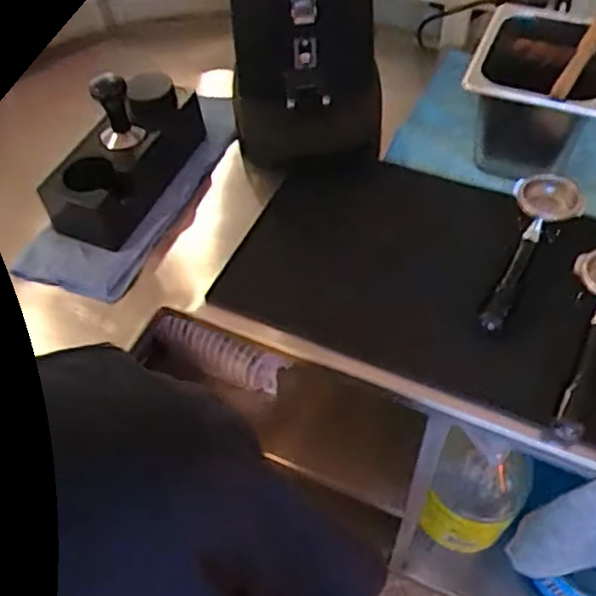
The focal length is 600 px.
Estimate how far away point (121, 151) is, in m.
0.706
